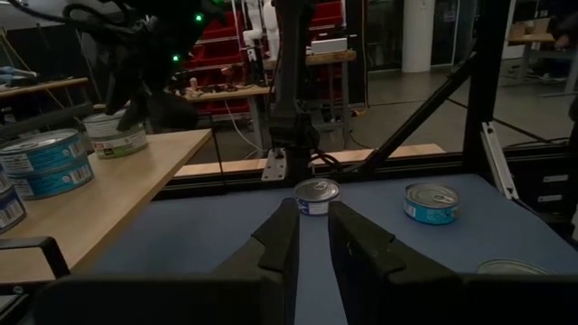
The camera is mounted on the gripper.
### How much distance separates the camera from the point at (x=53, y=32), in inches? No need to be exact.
Around 144 in.

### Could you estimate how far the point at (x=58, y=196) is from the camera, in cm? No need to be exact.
Roughly 36 cm.

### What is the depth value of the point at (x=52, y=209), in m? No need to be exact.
Roughly 0.32 m from the viewpoint.

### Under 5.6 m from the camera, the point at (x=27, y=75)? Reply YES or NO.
YES

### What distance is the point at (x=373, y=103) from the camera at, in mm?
Roughly 4189 mm.

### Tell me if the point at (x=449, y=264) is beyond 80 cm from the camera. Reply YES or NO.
NO

